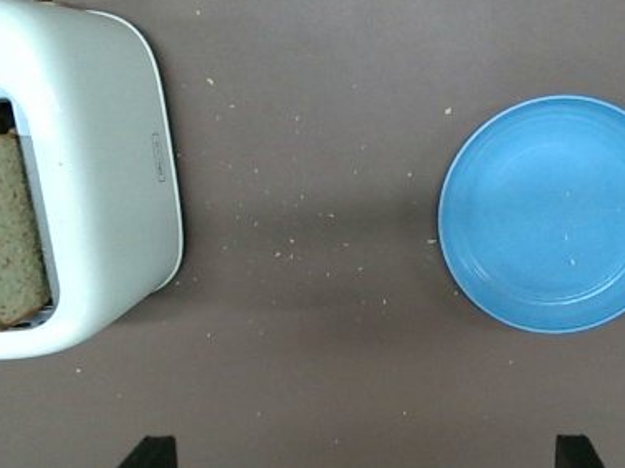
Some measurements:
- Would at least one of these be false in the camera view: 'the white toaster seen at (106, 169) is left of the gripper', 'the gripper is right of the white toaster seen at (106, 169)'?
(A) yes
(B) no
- B
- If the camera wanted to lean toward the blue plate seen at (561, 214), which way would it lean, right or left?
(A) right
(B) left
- A
